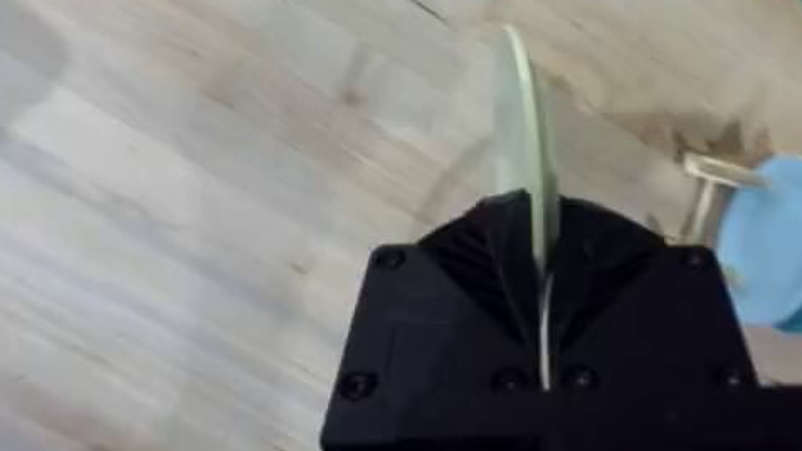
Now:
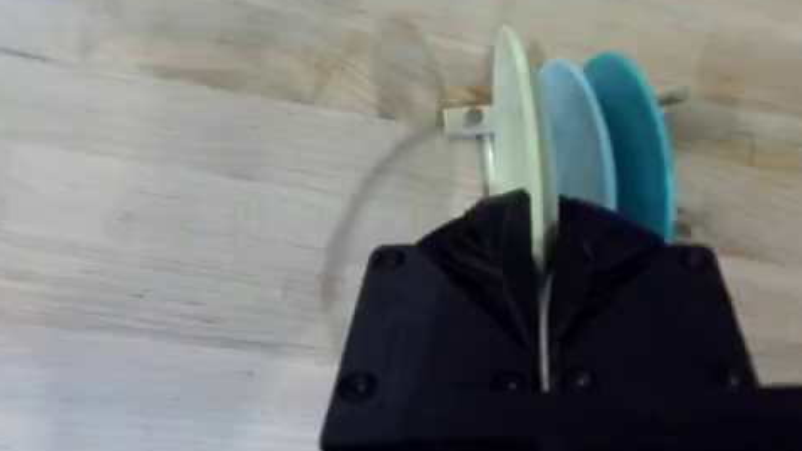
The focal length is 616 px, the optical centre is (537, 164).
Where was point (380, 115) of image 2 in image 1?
[640, 137]
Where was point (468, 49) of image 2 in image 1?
[719, 115]
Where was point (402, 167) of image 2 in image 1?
[641, 179]
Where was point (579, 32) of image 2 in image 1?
[801, 131]
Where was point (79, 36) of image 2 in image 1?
[469, 10]
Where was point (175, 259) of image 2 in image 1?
[470, 183]
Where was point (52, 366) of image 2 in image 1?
[370, 222]
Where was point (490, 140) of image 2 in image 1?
[711, 185]
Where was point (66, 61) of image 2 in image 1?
[454, 24]
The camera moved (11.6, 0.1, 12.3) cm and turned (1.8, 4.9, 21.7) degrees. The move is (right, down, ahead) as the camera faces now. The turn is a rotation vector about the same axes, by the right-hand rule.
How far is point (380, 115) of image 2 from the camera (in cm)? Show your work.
In image 1: (640, 137)
Lens distortion: small
Corrected for the turn = (640, 137) rotated by (-1.8, -4.9, -21.7) degrees = (574, 130)
Disparity in x = 574 - 380 = 194 px
Pixels from centre = 574 - 537 = 37 px
Depth = (focal length · move right - pixels from centre · move ahead) / disparity = (616 · 11.6 - 37 · 12.3) / 194 = (7145.6 - 455.1) / 194 = 6690.5 / 194 = 34.5 cm
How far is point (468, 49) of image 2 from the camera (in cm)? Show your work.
In image 1: (719, 115)
Lens distortion: small
Corrected for the turn = (719, 115) rotated by (-1.8, -4.9, -21.7) degrees = (637, 82)
Disparity in x = 637 - 468 = 169 px
Pixels from centre = 637 - 537 = 100 px
Depth = (focal length · move right - pixels from centre · move ahead) / disparity = (616 · 11.6 - 100 · 12.3) / 169 = (7145.6 - 1230) / 169 = 5915.6 / 169 = 35.0 cm
